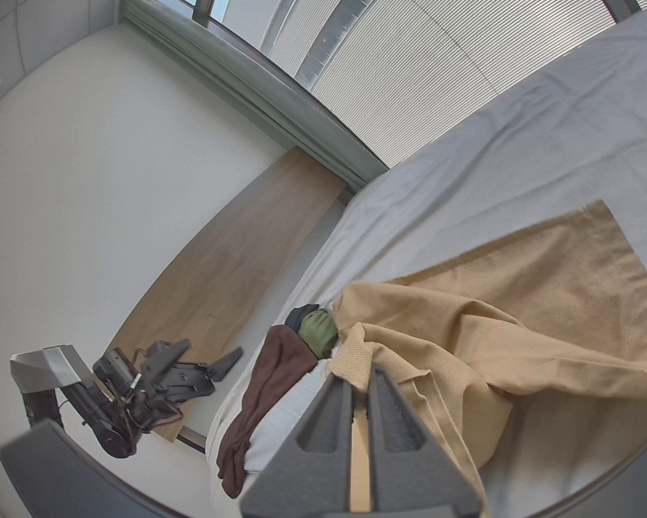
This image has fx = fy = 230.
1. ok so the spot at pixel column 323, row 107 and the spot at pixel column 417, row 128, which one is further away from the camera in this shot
spot at pixel column 323, row 107
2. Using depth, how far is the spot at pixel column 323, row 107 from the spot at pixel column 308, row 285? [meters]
0.960
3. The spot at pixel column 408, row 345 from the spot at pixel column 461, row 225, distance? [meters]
0.287
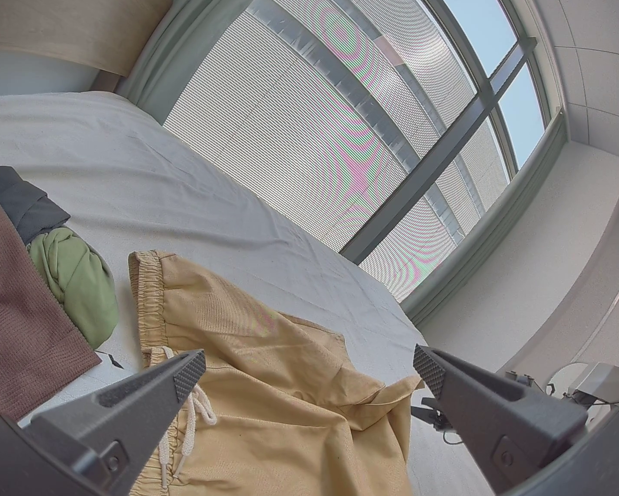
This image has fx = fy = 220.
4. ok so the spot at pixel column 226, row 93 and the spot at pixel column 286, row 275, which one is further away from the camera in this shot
spot at pixel column 226, row 93
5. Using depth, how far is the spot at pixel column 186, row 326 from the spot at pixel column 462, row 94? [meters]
1.943
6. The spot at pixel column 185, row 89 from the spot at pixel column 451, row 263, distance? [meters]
2.053
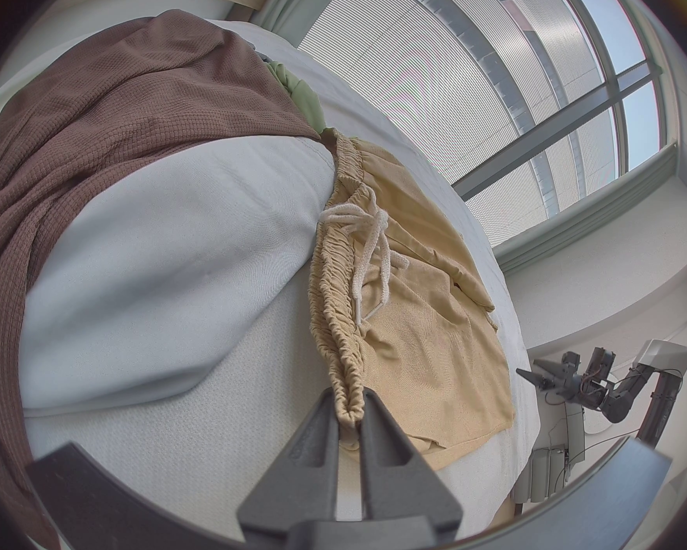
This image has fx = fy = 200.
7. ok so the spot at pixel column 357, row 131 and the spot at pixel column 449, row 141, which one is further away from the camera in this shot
spot at pixel column 449, row 141
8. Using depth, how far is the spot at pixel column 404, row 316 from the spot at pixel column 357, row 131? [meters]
0.373
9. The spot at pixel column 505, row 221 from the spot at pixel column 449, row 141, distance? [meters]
0.838
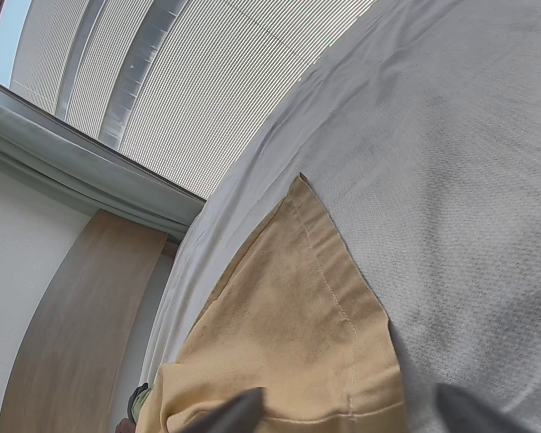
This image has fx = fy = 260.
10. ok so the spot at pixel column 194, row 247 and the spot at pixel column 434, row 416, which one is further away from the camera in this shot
spot at pixel column 194, row 247
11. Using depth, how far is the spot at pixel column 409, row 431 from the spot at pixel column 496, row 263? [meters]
0.068
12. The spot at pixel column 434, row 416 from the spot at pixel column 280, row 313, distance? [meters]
0.117
